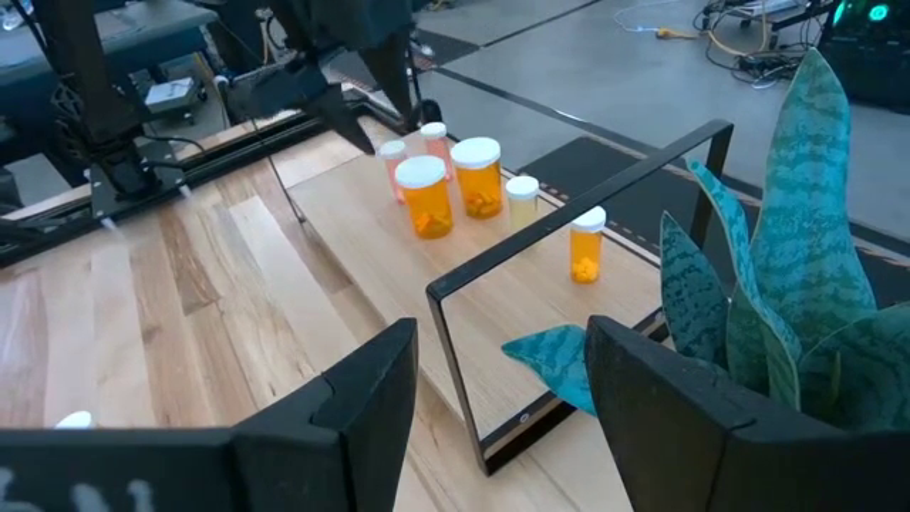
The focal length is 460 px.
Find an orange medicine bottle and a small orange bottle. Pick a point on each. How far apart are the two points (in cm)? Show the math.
Orange medicine bottle: pixel (475, 151), depth ≈ 41.4 cm
Small orange bottle: pixel (421, 169), depth ≈ 40.3 cm
Gap in the image plane ≈ 5.1 cm
Depth gap = 41.4 - 40.3 = 1.1 cm
Total distance = √(gap in the image plane² + depth gap²) = √(5.1² + 1.1²) = 5.2 cm
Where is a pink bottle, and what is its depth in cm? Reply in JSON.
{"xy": [434, 132], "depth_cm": 47.8}
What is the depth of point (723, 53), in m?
2.84
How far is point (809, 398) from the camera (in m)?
0.20
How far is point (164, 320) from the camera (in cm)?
48.0
